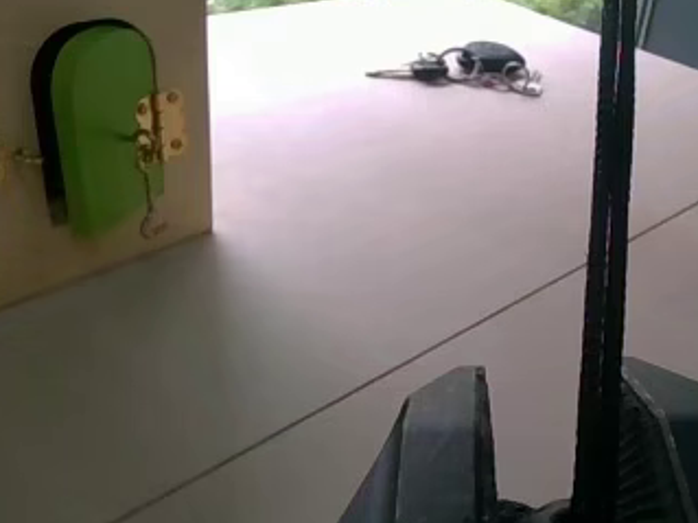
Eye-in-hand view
Input: Estimate the distance from the camera to pixel x=243, y=362. Tell me briefly.
Output: The camera is 0.305 meters from pixel x=243, y=362.
Input: Pixel x=403, y=114 closer than pixel x=287, y=445?
Output: No.
Input: Pixel x=388, y=136 closer than pixel x=670, y=84?
Output: Yes.
Input: distance camera pixel x=322, y=16
Tell me briefly.
Output: It's about 0.670 meters away.
